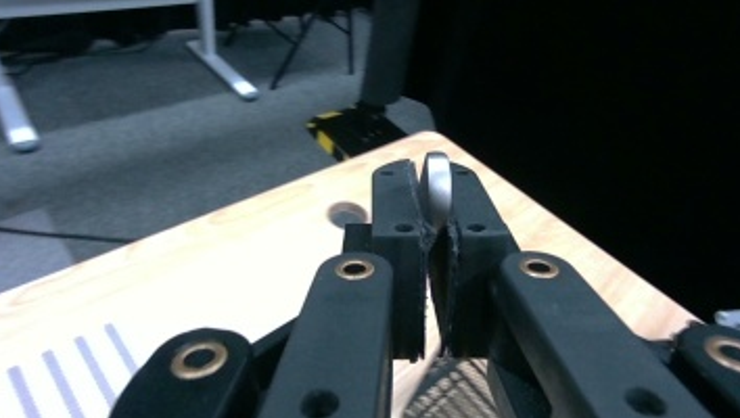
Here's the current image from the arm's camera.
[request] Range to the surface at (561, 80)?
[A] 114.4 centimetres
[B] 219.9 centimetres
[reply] [A]
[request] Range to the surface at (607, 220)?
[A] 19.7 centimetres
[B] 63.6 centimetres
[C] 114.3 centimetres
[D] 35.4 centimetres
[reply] [C]
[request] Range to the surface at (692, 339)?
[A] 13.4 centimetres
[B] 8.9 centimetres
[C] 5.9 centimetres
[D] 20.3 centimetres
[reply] [C]
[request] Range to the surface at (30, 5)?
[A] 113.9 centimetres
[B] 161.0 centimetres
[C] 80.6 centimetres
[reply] [B]
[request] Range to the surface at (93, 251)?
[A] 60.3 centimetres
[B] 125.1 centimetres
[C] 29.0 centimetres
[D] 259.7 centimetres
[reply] [B]
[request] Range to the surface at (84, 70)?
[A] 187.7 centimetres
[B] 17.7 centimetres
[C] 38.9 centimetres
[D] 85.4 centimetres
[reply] [A]
